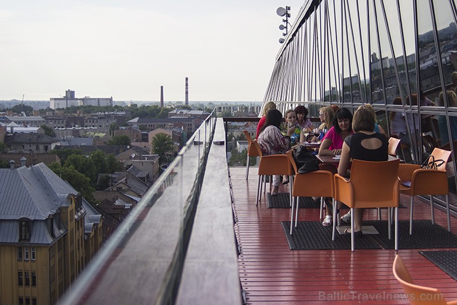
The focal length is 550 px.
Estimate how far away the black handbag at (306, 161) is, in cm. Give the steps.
Endpoints: (302, 145), (302, 173)
Actual size ≈ 28.8 cm
Apparent size = 173 - 145 = 28 px
Depth = focal length · actual size / apparent size = 550 · 28.8 / 28 = 565.7 cm
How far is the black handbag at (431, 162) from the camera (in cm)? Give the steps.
Endpoints: (423, 162), (444, 162)
Actual size ≈ 22.0 cm
Apparent size = 444 - 423 = 21 px
Depth = focal length · actual size / apparent size = 550 · 22.0 / 21 = 576.2 cm
